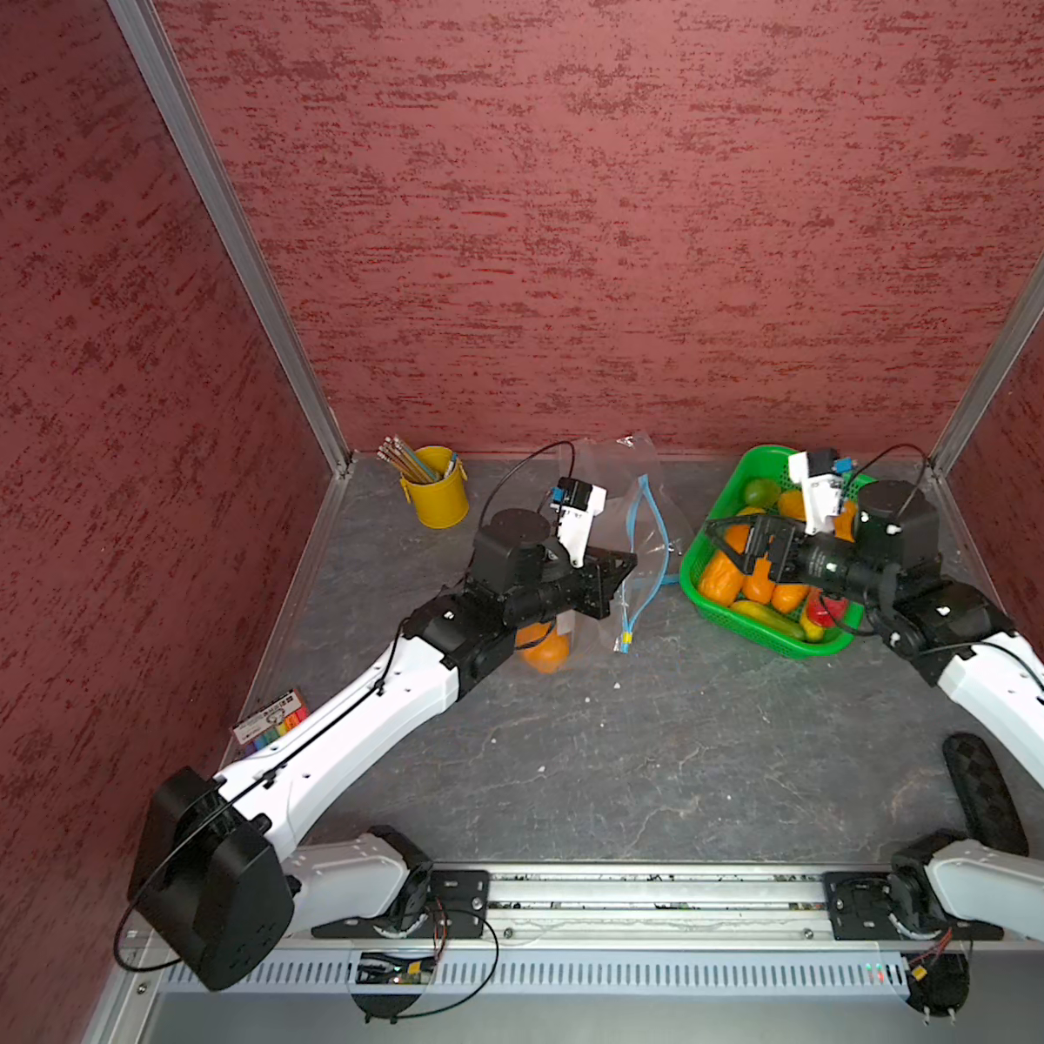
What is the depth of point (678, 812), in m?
0.83
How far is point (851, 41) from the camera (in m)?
0.73
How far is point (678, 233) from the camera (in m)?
0.91
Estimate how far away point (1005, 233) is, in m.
0.92
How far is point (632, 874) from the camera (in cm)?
79.0
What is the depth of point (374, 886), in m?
0.60
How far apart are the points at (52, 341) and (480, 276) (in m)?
0.53
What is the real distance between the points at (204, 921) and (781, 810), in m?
0.66
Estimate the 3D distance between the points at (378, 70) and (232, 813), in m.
0.81
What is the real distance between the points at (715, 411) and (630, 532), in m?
0.49
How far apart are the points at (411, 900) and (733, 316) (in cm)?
90.1
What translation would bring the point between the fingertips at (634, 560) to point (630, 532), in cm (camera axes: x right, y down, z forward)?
-0.5, -3.3, 0.9
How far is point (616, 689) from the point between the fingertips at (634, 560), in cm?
26.9
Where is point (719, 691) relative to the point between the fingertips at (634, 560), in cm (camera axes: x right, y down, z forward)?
13.3, 20.6, 17.8
